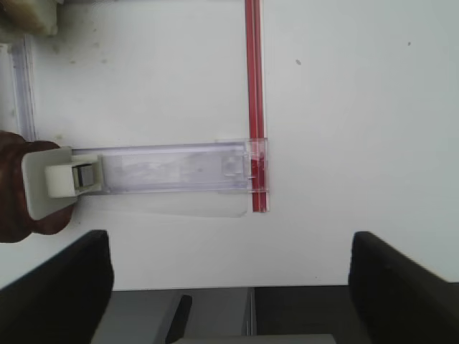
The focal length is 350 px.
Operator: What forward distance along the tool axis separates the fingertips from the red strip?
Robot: 141 millimetres
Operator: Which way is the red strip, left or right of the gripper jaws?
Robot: right
